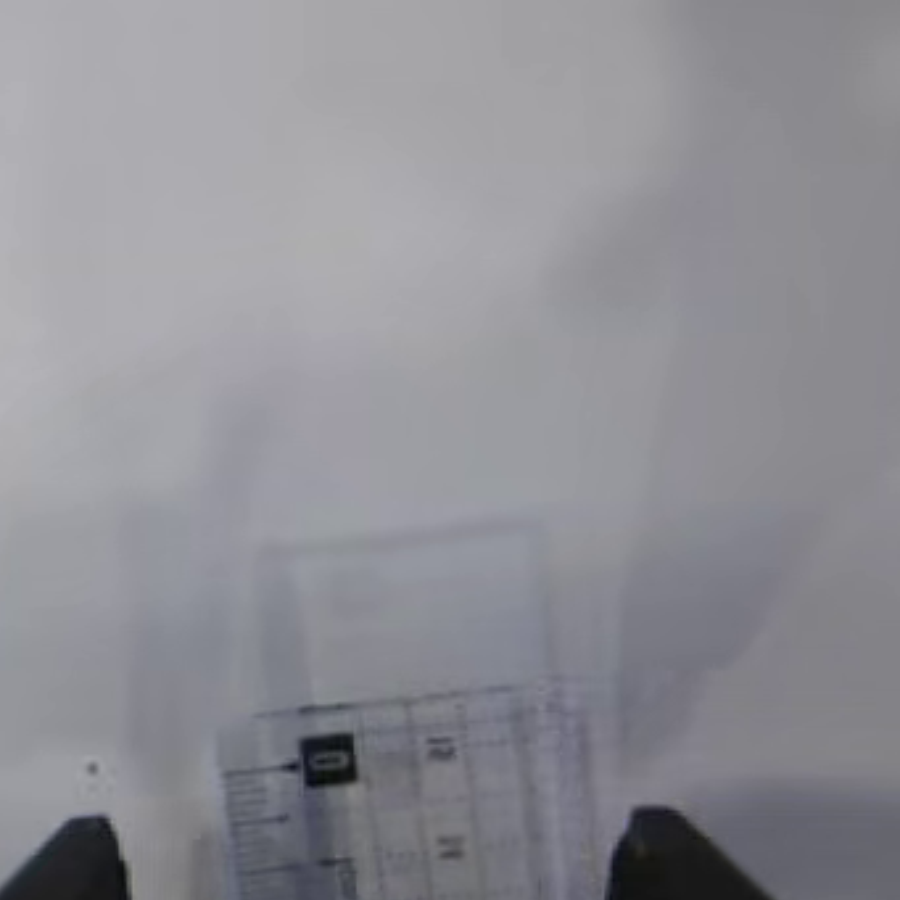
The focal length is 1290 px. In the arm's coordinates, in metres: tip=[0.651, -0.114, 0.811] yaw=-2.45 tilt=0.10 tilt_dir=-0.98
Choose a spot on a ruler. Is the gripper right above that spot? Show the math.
Ruler: at (413, 867)
Going straight down, the gripper lands at: (358, 776)
Offset right in the picture ≈ 0.006 m
Offset up in the picture ≈ -0.010 m
Picture right, in the arm's axes = (cos(yaw), sin(yaw)) = (cos(-2.45), sin(-2.45)) = (-0.770, -0.638)
Picture up, in the arm's axes = (-sin(yaw), cos(yaw)) = (0.638, -0.770)
Move = offset right × picture right + offset up × picture up = 0.006 × (-0.770, -0.638) + (-0.010) × (0.638, -0.770) = (-0.011, 0.004) m
Target = tip + move = (0.651, -0.114) + (-0.011, 0.004) = (0.640, -0.110) m
Distance to move = √((-0.011)² + 0.004²) = 0.012 m
Lined up (within 0.02 m)? 0.012 < 0.02, so yes
